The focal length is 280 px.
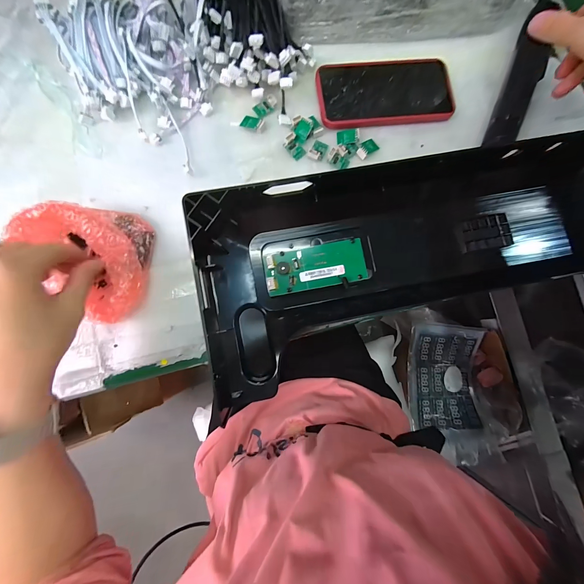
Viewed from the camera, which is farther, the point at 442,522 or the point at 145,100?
the point at 145,100

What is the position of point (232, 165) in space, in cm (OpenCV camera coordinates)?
(-6.9, -14.8, 32.5)

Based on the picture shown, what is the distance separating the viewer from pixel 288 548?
198mm

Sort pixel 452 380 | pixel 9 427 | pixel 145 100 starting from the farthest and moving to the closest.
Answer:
1. pixel 452 380
2. pixel 145 100
3. pixel 9 427

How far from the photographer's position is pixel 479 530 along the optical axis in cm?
18.9

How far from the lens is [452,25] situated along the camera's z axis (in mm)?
350

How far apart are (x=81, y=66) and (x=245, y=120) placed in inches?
7.18

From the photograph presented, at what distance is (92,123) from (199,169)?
0.448 feet

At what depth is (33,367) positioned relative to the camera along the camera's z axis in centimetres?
19.7

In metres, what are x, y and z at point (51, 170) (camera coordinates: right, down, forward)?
(-0.274, -0.139, 0.317)

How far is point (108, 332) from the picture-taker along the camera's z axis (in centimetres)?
29.3

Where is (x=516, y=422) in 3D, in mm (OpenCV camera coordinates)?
(682, 396, 848)

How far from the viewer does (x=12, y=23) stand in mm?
303

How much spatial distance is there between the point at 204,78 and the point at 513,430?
1150 mm

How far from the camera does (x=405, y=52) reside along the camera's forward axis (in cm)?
36.2

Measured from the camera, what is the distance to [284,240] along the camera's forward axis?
317 mm

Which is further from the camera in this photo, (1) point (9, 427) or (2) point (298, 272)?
(2) point (298, 272)

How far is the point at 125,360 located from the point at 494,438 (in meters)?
0.991

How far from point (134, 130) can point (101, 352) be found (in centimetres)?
25.1

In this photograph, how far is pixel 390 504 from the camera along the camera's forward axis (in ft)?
0.686

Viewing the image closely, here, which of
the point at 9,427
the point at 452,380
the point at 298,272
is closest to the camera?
the point at 9,427

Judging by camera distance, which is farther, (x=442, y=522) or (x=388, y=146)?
(x=388, y=146)

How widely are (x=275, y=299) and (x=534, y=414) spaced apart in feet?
3.616
